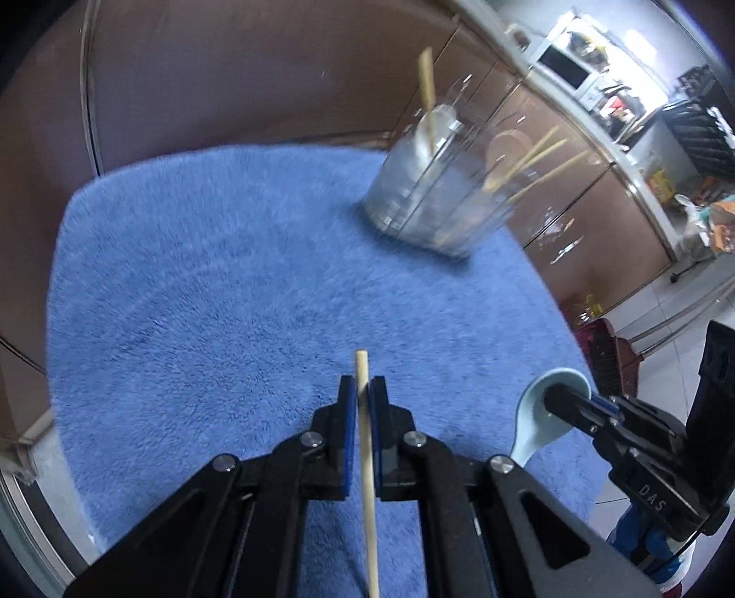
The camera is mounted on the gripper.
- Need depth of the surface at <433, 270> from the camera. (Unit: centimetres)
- approximately 27.9 cm
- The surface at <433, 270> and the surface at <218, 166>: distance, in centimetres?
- approximately 24.8 cm
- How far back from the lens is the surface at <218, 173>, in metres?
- approximately 0.229 m
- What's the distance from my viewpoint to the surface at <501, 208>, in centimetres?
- approximately 24.0 cm
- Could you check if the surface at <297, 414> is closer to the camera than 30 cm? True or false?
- true
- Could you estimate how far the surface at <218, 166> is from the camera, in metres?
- approximately 0.233 m
